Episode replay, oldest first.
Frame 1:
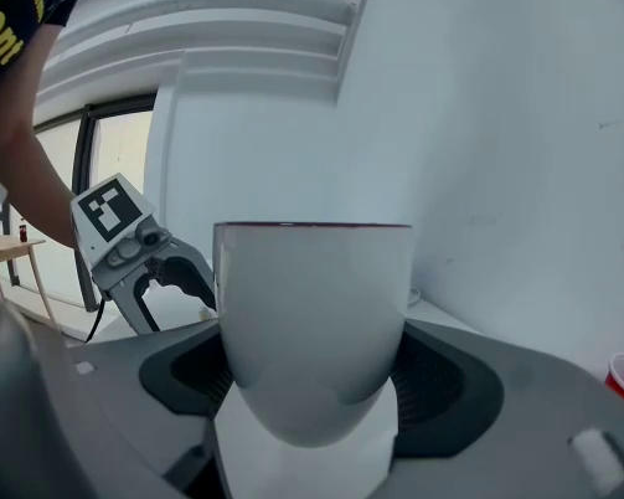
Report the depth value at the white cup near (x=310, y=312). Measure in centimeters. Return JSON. {"estimate_cm": 4.9}
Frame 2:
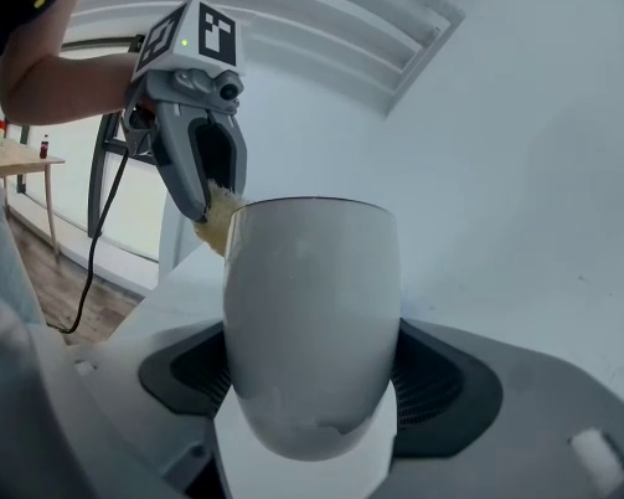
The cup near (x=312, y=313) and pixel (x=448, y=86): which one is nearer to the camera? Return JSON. {"estimate": "cup near (x=312, y=313)"}
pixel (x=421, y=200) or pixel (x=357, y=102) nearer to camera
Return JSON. {"estimate": "pixel (x=421, y=200)"}
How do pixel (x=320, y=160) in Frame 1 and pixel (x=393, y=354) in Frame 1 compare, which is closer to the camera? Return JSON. {"estimate": "pixel (x=393, y=354) in Frame 1"}
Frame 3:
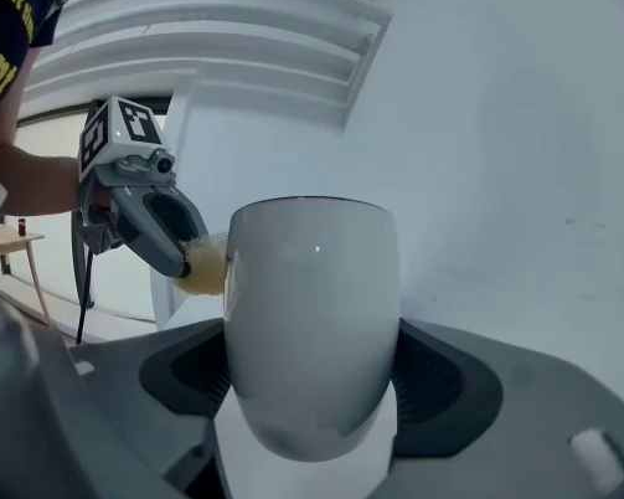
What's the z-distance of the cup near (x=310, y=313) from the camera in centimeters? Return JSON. {"estimate_cm": 5.4}
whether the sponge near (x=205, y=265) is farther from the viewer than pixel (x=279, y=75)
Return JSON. {"estimate": false}
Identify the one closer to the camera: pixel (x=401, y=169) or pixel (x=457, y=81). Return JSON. {"estimate": "pixel (x=457, y=81)"}
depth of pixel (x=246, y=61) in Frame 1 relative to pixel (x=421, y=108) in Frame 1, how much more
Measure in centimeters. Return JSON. {"estimate_cm": 41.2}
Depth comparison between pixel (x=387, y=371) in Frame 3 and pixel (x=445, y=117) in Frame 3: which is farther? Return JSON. {"estimate": "pixel (x=445, y=117) in Frame 3"}
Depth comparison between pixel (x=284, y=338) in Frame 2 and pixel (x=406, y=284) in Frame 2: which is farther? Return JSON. {"estimate": "pixel (x=406, y=284) in Frame 2"}
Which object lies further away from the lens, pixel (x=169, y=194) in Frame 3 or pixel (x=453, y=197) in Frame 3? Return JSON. {"estimate": "pixel (x=453, y=197) in Frame 3"}
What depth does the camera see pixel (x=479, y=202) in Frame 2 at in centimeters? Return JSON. {"estimate_cm": 34.9}
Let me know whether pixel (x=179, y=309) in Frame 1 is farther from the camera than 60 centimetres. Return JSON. {"estimate": false}
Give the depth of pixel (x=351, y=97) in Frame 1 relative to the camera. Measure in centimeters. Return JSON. {"estimate_cm": 70.8}
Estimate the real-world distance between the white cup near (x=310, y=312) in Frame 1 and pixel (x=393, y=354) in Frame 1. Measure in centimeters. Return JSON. {"estimate_cm": 4.4}
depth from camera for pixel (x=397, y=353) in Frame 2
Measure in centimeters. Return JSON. {"estimate_cm": 7.2}
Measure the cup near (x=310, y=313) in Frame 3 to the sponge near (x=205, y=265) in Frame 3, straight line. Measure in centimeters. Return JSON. {"estimate_cm": 11.8}
